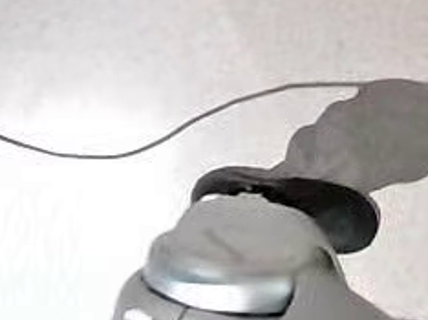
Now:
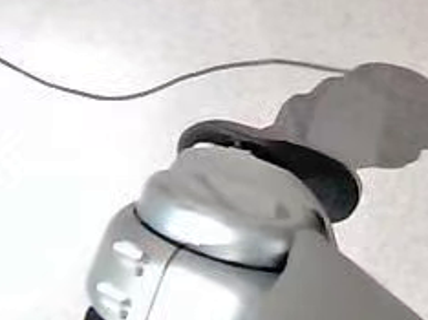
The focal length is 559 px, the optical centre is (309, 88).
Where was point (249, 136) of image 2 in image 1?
[260, 178]
